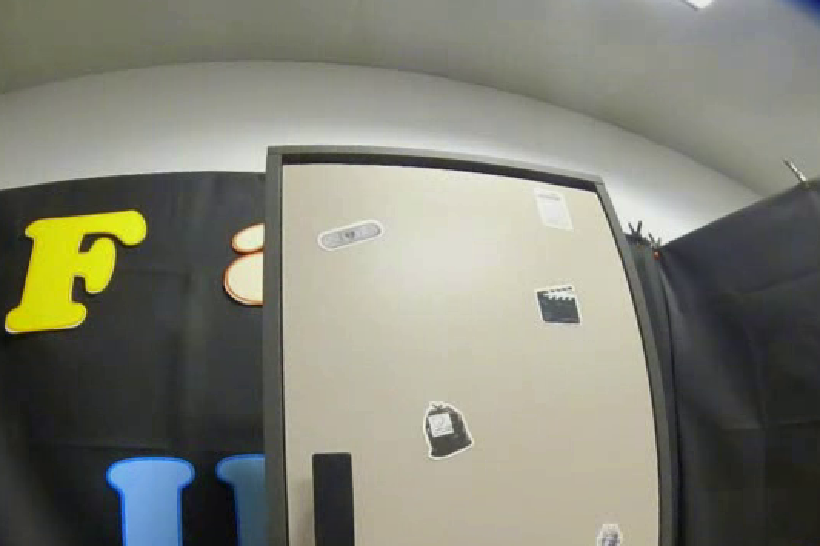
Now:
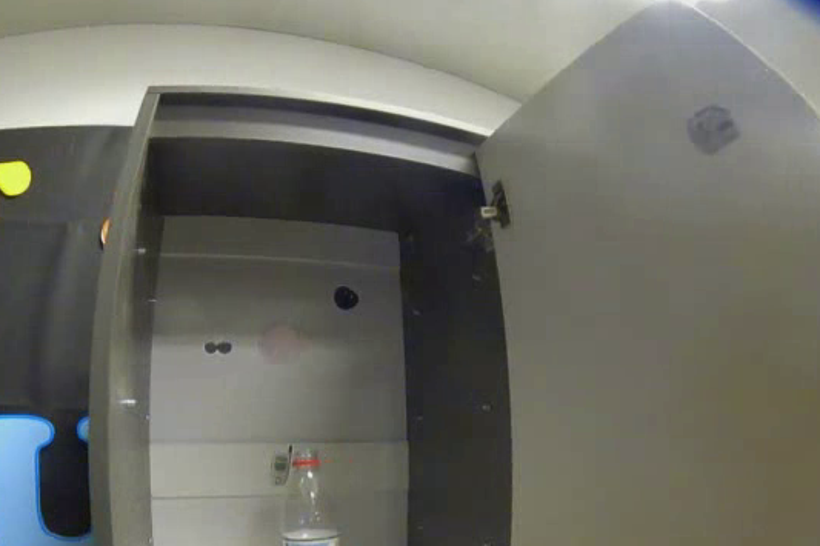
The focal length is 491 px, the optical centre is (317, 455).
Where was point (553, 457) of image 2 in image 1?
[670, 490]
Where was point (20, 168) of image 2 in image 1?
[134, 217]
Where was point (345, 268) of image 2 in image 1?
hidden
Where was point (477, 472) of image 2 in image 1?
hidden
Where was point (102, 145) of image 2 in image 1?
[210, 192]
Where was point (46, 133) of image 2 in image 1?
[151, 180]
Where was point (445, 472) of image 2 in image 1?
hidden
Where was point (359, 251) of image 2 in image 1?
hidden
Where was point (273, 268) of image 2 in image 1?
hidden
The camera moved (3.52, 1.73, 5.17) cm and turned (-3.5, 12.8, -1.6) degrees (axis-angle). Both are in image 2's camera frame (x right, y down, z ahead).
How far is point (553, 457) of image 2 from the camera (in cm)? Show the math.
Same point in image 1: (670, 490)
Lens distortion: too large to triangulate
Estimated depth ≈ 37.9 cm
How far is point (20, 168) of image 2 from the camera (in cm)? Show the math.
Same point in image 1: (134, 217)
Lens distortion: too large to triangulate
Estimated depth ≈ 67.4 cm
